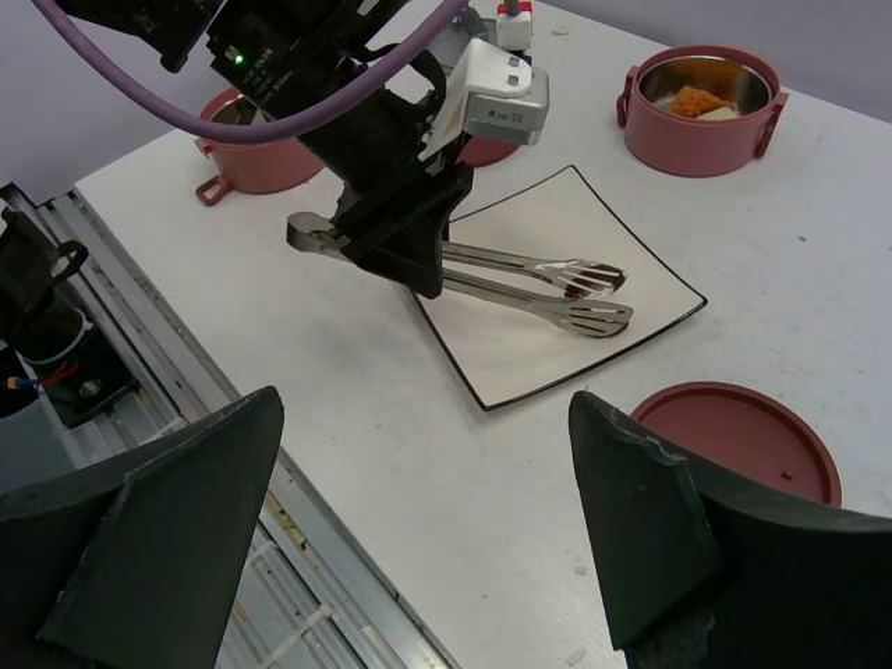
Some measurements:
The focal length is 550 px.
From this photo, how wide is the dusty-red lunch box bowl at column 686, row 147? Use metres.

0.163 metres.

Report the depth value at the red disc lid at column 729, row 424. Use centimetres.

41.4 centimetres.

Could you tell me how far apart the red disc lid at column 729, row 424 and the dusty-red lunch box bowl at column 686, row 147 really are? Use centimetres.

29.8 centimetres.

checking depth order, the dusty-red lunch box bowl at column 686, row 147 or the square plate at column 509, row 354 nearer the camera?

The square plate.

